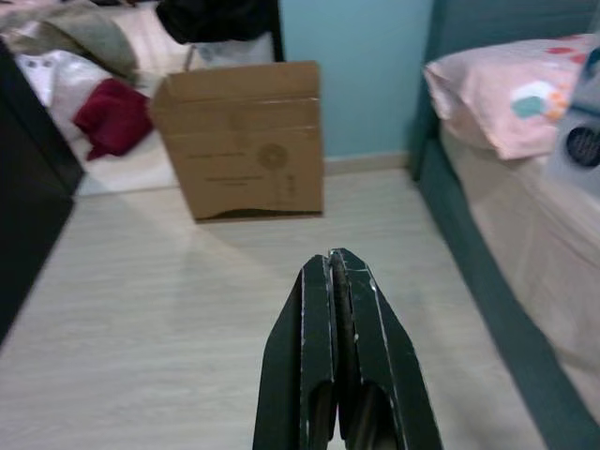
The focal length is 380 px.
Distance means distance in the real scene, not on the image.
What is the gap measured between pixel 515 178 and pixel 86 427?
103.2cm

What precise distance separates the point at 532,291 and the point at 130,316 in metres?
0.926

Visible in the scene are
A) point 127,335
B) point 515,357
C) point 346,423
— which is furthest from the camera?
point 127,335

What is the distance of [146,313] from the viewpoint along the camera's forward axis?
0.983 m

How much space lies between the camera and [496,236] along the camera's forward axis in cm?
81.5

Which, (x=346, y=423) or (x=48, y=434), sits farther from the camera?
(x=48, y=434)

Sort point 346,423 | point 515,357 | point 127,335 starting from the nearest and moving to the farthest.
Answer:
point 346,423
point 515,357
point 127,335

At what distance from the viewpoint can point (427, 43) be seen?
1023mm

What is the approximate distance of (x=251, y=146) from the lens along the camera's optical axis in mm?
989

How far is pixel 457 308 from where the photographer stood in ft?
3.119

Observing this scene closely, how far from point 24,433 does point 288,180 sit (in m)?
0.840

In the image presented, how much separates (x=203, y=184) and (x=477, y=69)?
29.19 inches

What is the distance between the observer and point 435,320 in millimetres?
931

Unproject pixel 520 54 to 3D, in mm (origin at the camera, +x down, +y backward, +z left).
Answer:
(-344, -784, -451)

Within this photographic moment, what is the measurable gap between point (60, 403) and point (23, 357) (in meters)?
0.171

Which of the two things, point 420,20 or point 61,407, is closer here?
point 61,407

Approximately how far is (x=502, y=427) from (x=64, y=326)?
1.051 metres

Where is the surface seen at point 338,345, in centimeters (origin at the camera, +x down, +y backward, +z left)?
(2.4, -7.3, -0.7)

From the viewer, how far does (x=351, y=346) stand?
71mm

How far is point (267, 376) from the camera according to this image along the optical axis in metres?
0.068

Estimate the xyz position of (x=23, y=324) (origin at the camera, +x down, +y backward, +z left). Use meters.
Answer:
(0.271, -0.977, 0.724)

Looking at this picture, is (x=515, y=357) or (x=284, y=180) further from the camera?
(x=284, y=180)

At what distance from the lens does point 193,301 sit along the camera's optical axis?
100.2 cm
